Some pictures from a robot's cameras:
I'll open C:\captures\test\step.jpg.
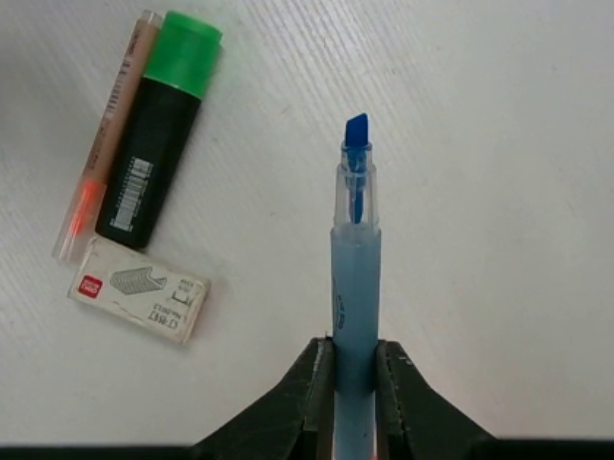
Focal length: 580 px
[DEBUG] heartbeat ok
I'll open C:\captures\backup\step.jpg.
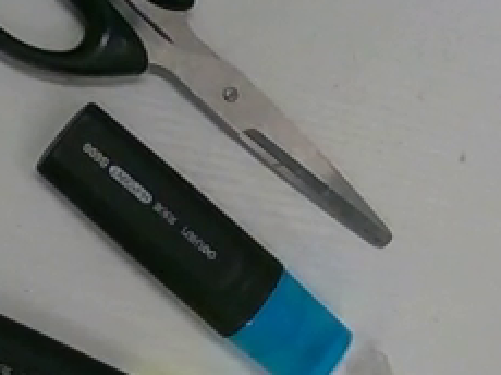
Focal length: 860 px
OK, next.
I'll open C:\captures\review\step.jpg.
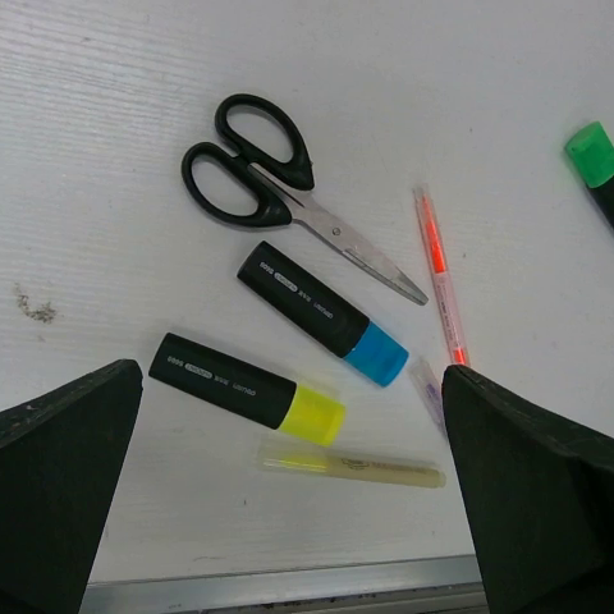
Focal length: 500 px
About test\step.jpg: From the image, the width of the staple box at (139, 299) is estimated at 29 millimetres.
